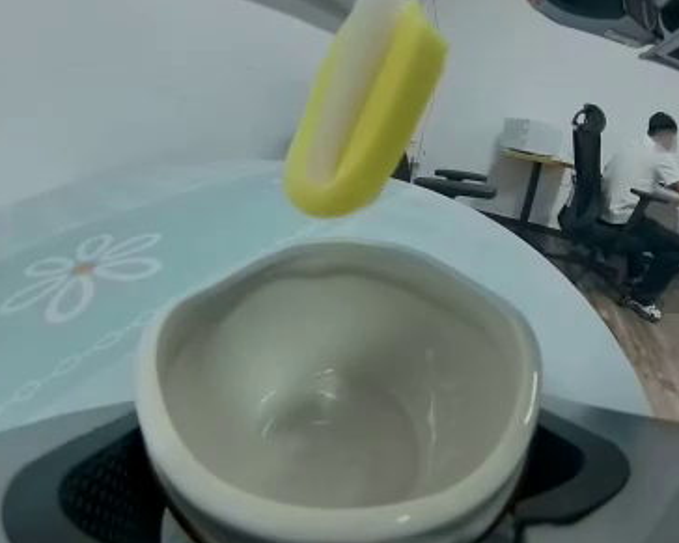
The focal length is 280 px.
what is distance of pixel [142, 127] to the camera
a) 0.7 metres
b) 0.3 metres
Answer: a)
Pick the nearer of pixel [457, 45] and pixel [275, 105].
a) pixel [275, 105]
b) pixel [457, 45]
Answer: a)
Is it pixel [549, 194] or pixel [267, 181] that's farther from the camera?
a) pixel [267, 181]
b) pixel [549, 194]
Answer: b)
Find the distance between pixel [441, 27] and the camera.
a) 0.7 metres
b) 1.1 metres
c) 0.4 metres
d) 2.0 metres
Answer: d)
